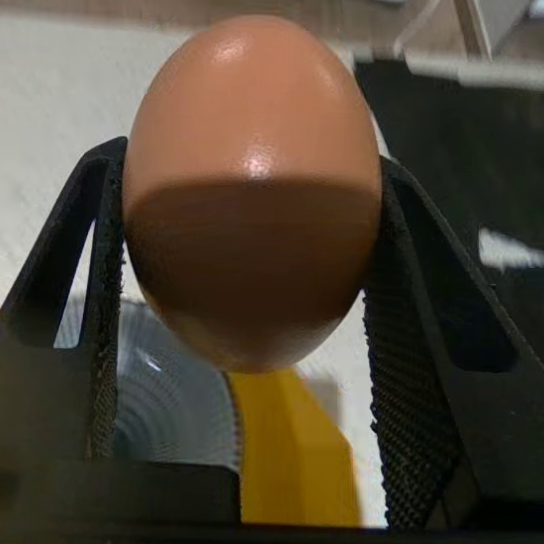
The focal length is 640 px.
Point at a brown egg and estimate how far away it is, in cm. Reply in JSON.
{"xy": [251, 188], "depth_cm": 8.9}
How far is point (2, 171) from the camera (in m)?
0.371
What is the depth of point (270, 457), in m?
0.300
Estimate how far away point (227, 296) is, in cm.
9.5
